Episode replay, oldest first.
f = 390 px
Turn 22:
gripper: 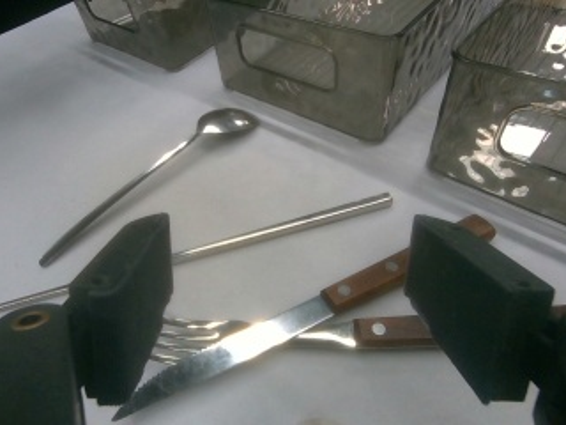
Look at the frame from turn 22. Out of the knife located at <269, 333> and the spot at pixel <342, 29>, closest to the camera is the knife located at <269, 333>.
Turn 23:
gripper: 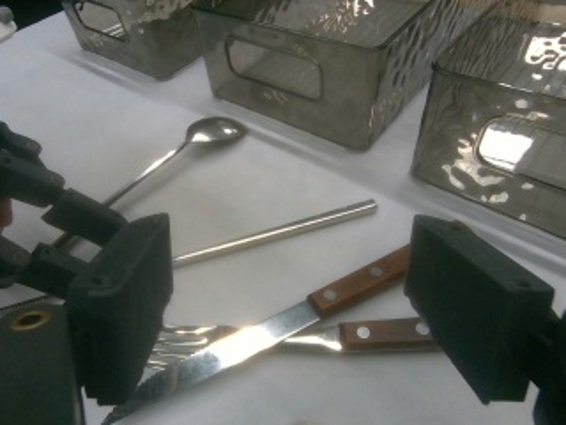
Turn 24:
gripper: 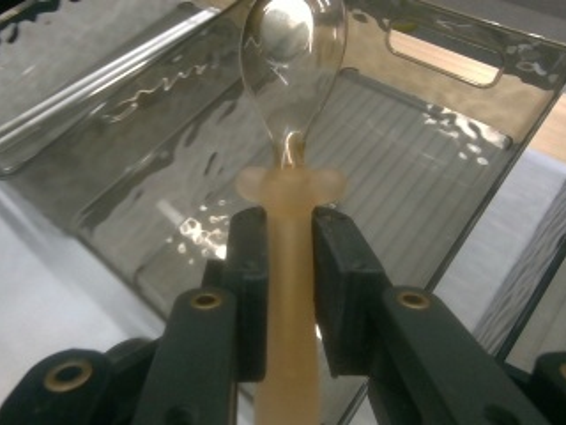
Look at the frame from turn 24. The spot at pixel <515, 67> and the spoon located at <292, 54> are 9.0 in apart.
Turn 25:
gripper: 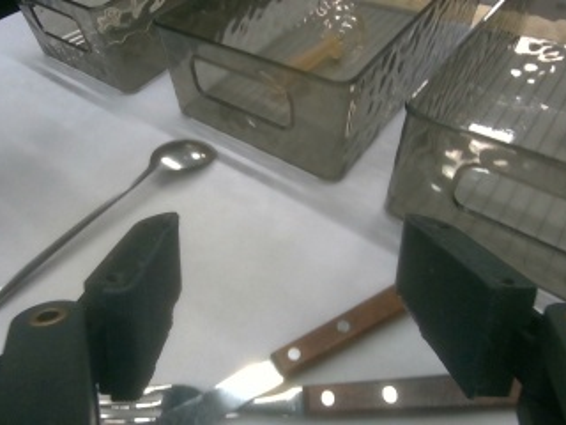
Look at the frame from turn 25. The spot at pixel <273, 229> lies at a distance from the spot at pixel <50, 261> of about 5.5 in.
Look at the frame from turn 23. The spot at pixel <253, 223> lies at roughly 9.4 in from the camera.
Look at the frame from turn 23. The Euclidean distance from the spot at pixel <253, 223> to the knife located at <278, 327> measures 2.9 in.
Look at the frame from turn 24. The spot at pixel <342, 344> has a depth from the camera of 3.0 in.
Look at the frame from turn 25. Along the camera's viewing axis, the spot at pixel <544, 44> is 14.0 in out.
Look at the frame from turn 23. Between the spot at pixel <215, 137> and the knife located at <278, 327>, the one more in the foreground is the knife located at <278, 327>.
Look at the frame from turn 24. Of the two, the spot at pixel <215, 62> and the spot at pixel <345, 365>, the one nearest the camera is the spot at pixel <345, 365>.
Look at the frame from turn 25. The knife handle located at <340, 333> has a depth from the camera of 7.2 in.
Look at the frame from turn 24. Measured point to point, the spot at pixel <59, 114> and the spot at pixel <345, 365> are 13.6 in apart.
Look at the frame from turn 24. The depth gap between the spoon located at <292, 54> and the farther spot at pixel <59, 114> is 9.1 in.
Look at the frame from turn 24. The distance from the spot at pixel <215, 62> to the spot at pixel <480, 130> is 8.1 in.
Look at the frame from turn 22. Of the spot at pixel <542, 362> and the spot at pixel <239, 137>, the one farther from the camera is the spot at pixel <239, 137>.
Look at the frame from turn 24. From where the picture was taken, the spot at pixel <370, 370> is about 3.0 in away.
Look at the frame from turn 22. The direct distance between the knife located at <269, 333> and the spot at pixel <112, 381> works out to 4.6 in.
